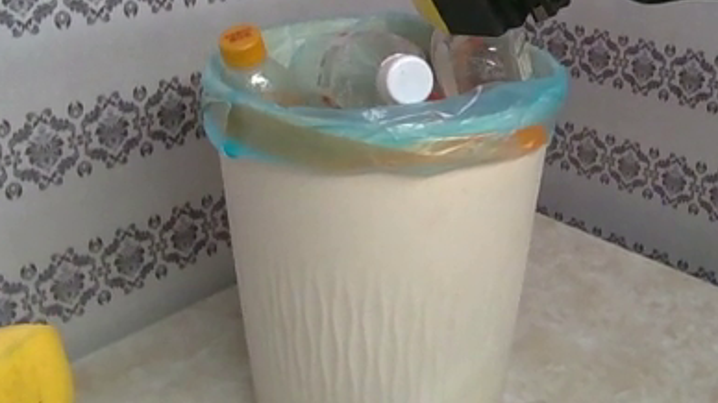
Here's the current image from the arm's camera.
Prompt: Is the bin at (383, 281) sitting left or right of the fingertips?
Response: Left

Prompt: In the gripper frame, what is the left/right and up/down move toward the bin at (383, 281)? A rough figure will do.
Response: Left by 0.03 m, then down by 0.24 m

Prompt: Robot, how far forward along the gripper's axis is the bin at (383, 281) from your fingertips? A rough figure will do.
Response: 0.31 m

